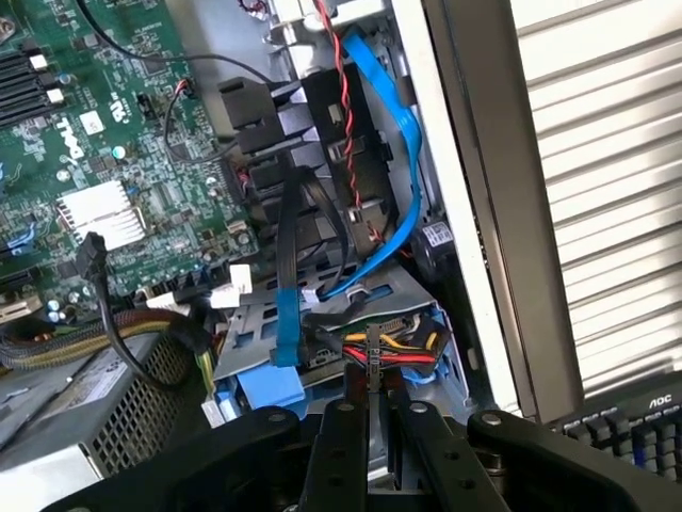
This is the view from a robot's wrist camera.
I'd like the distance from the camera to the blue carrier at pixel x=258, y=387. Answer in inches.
7.7 inches
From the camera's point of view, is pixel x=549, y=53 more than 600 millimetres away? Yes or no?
no
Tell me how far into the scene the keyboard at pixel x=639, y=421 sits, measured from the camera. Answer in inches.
15.6 inches
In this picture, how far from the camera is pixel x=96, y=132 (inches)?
11.2 inches
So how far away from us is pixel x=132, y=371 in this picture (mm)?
240 millimetres
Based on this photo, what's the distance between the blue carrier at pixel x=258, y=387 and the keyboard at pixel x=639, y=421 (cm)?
39.2 centimetres
